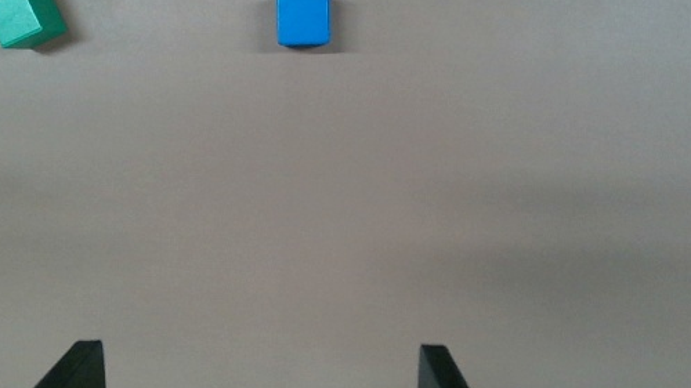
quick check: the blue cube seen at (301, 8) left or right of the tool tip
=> right
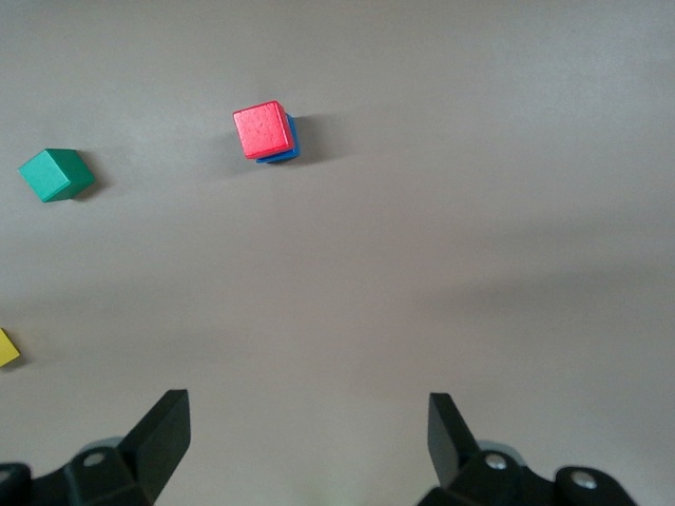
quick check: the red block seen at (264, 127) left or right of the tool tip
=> left
